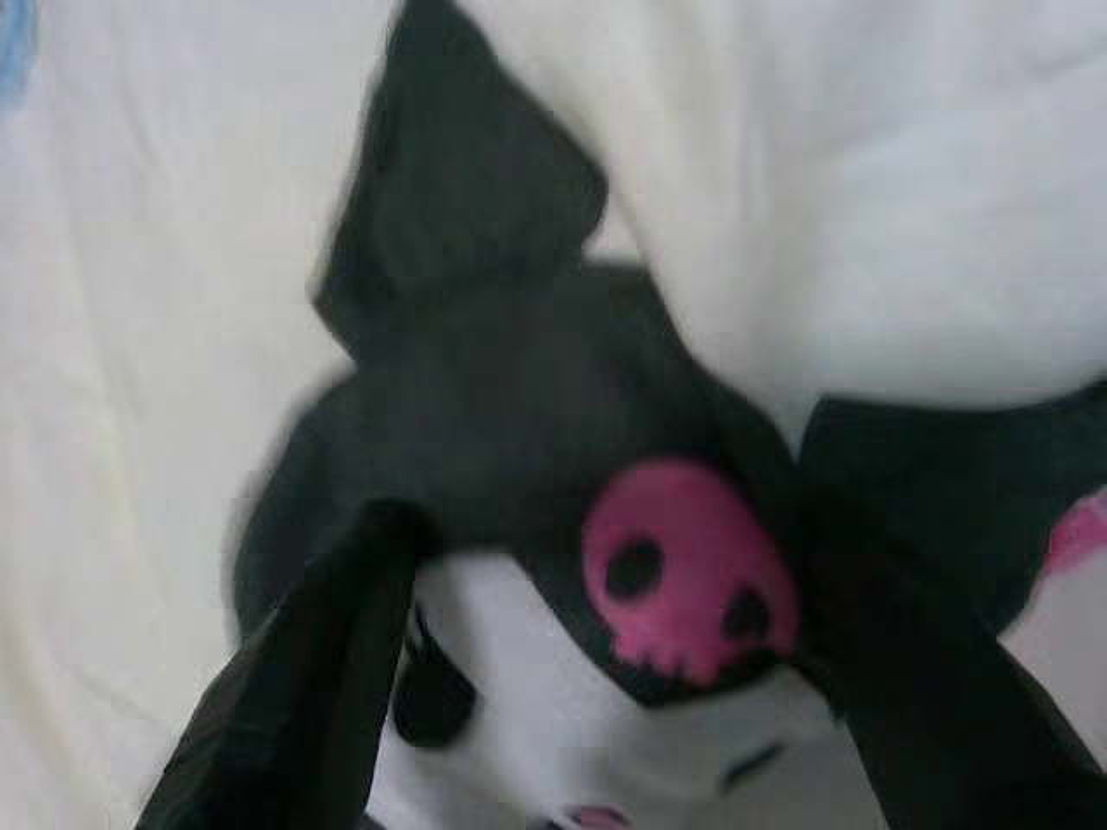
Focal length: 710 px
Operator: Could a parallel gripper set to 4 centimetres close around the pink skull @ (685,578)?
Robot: yep
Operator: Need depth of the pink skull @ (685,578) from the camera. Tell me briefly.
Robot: It's about 9.1 centimetres away.
